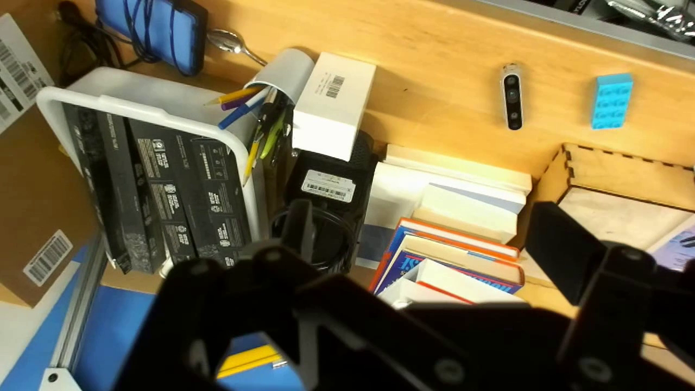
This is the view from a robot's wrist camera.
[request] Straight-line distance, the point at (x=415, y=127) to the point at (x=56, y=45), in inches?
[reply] 18.8
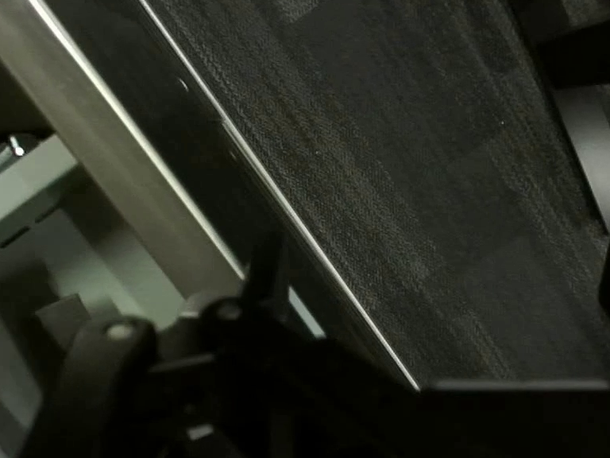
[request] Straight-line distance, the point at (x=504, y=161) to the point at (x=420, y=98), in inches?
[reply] 7.9
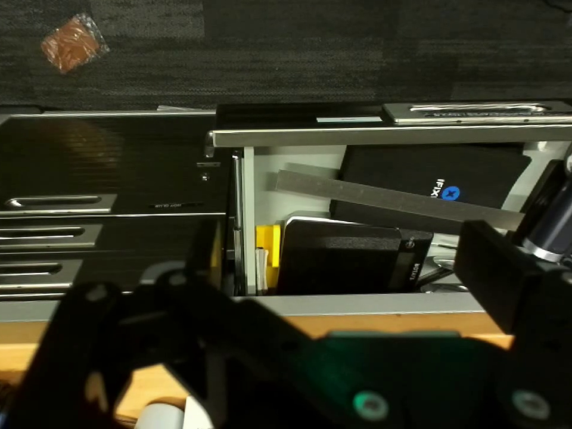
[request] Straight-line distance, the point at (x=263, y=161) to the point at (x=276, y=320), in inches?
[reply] 17.1
